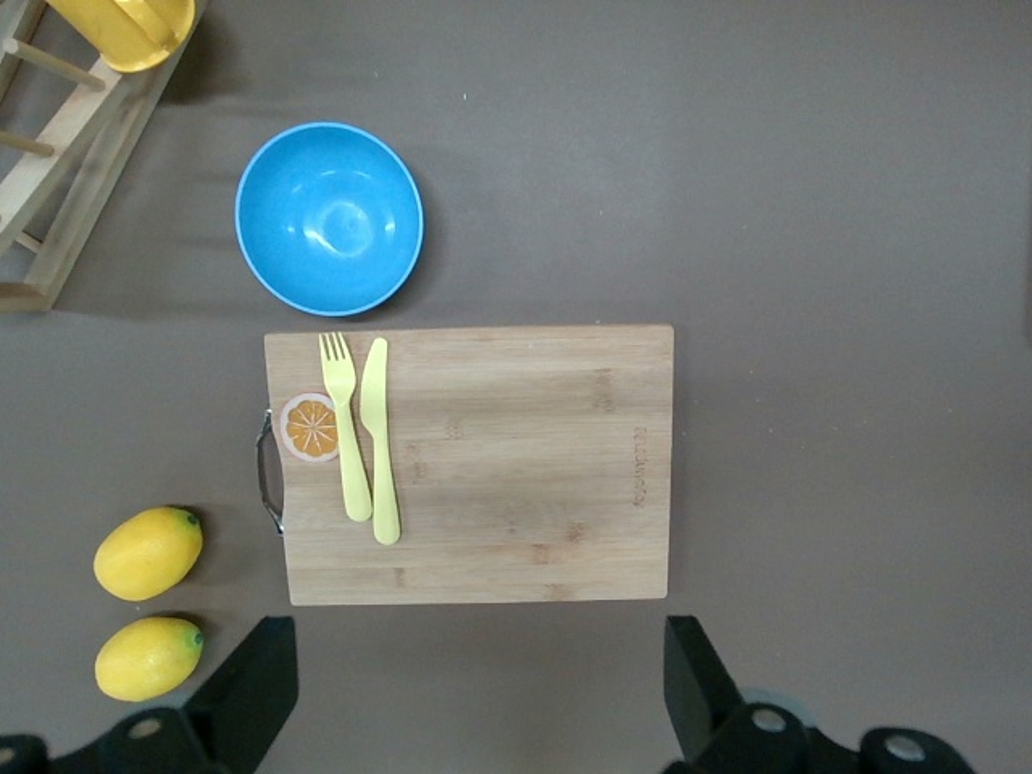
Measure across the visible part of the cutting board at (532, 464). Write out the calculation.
Actual size ~ 32.3 cm
Edges: (283, 468), (670, 462)
Apparent size = sqrt((670 - 283)**2 + (468 - 462)**2) = 387 px
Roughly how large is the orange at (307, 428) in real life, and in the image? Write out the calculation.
Actual size ~ 5.5 cm
Edges: (307, 394), (307, 460)
Apparent size = 460 - 394 = 66 px
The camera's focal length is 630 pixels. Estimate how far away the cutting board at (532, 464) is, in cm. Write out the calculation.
Distance = focal length * actual size / apparent size = 630 * 32.3 / 387 = 52.6 cm
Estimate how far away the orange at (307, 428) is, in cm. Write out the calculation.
Distance = focal length * actual size / apparent size = 630 * 5.5 / 66 = 52.5 cm
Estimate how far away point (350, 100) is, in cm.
48.3
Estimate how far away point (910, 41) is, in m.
0.479
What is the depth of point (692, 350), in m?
0.519
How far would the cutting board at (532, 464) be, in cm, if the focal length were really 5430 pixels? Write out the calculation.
Distance = focal length * actual size / apparent size = 5430 * 32.3 / 387 = 453.2 cm
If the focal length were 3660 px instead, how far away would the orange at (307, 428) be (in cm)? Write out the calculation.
Distance = focal length * actual size / apparent size = 3660 * 5.5 / 66 = 305.0 cm
